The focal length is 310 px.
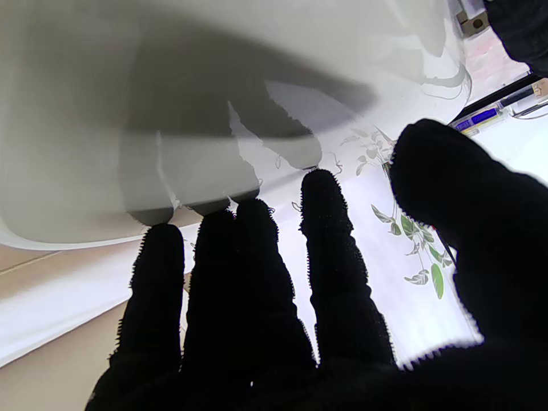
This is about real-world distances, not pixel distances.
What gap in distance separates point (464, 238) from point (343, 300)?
43 mm

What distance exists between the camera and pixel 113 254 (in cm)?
38.2

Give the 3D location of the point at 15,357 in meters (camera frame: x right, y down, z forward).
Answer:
(-0.250, 0.147, 0.292)

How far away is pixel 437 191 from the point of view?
0.230 feet

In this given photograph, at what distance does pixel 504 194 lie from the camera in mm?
61

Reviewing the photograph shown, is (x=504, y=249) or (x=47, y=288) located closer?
(x=504, y=249)

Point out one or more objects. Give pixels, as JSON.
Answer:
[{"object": "glossy suitcase", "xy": [71, 115]}]

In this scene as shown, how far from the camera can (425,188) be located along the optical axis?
7.2cm

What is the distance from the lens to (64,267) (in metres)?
0.34

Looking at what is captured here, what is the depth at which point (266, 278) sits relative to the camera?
100 millimetres

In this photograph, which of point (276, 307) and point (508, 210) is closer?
point (508, 210)

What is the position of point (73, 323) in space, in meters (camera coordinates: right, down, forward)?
(-0.221, 0.130, 0.336)

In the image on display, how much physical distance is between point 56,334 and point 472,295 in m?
0.39

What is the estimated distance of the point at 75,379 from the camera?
0.31 meters

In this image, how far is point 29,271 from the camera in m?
0.32

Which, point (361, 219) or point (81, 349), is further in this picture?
point (361, 219)
